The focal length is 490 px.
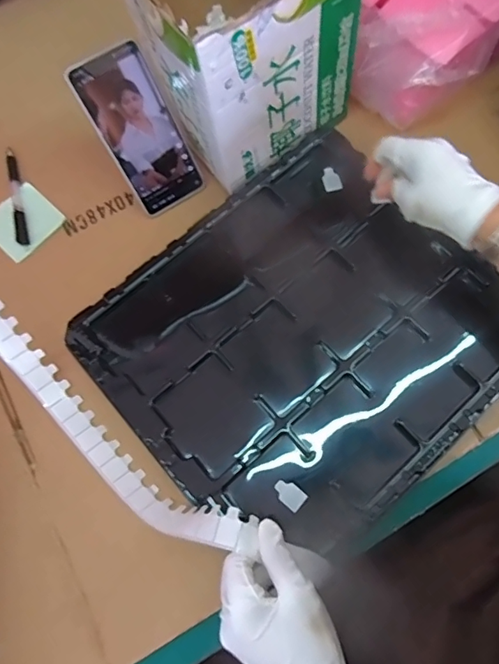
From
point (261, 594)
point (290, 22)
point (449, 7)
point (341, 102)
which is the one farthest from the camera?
point (341, 102)

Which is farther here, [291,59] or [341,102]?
[341,102]

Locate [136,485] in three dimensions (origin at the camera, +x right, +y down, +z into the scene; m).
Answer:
(-0.108, 0.149, 0.486)

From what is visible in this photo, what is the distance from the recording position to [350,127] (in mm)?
552

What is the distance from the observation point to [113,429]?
51.2 cm

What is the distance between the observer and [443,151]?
42.2cm

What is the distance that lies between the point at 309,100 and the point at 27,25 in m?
0.43

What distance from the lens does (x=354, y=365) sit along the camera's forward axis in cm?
46.9

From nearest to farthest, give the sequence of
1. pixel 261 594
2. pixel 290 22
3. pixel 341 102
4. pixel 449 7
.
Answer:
pixel 261 594 → pixel 290 22 → pixel 449 7 → pixel 341 102

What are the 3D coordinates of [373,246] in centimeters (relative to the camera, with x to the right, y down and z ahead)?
(15.1, -10.3, 57.9)

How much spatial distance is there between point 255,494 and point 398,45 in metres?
0.46

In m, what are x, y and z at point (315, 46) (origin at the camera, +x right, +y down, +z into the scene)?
(0.064, -0.272, 0.457)

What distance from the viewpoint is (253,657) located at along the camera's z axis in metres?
0.37

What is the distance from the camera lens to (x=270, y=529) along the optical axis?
1.296 feet

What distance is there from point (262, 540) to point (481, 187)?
35.3 centimetres

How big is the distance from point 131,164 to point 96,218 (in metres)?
0.09

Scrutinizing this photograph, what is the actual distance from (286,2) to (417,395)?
35.8cm

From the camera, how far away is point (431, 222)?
0.43m

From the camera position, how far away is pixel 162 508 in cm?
46.9

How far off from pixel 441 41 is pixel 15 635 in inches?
28.43

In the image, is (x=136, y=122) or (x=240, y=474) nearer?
(x=240, y=474)

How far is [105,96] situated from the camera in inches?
19.28

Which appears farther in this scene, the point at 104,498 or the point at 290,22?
the point at 104,498
